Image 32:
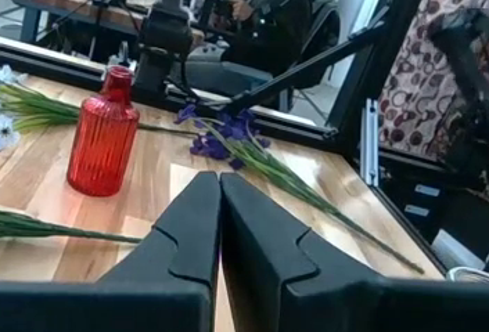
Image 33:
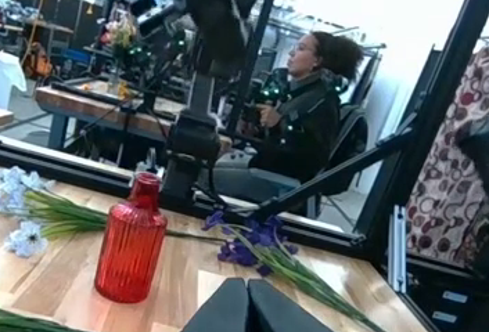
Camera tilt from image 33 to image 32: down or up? down
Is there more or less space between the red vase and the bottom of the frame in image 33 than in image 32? less
